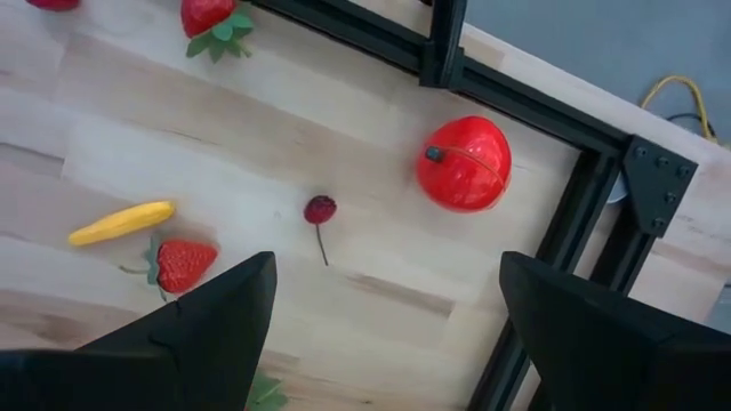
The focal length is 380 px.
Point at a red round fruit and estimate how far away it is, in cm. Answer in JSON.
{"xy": [465, 161], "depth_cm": 21.4}
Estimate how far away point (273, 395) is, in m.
0.26
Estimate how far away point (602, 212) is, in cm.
28.4
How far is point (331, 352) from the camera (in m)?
0.28
